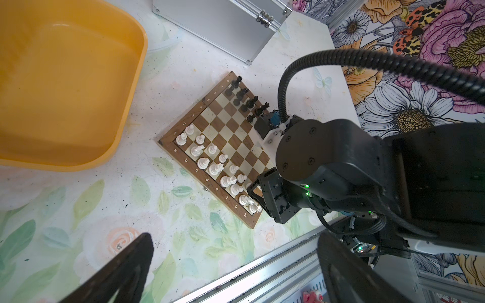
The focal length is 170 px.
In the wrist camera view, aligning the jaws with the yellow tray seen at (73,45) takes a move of 265 mm left and 100 mm up.
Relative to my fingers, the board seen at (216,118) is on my left.
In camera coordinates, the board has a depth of 359 mm.
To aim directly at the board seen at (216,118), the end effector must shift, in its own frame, down.
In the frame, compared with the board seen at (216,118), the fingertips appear lower.
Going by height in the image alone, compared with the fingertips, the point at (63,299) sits lower.
